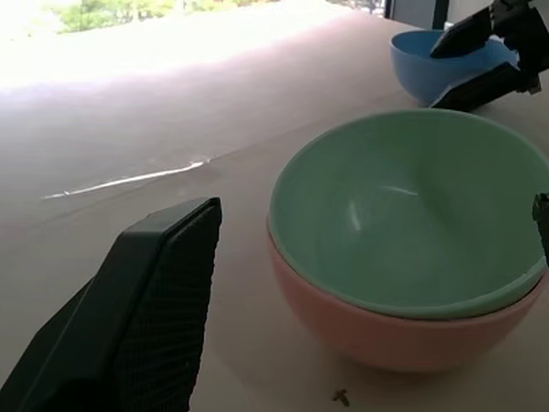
Operator: Depth reading at the pink bowl at column 399, row 341 in centimetres? Leave out the unit.
Robot: 20
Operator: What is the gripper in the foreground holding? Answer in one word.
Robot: Nothing
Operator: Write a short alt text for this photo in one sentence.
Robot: A robot's wrist camera looks at a green bowl nested in a pink one, with a blue bowl further back on a pale surface.
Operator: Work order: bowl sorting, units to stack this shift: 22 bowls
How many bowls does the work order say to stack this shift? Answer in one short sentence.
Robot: The work order says to stack 22 bowls this shift.
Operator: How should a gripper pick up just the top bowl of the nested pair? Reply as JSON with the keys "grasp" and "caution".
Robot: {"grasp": "pinch the rim with one finger inside and one outside, then lift straight up", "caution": "avoid catching the rim of the bowl underneath"}
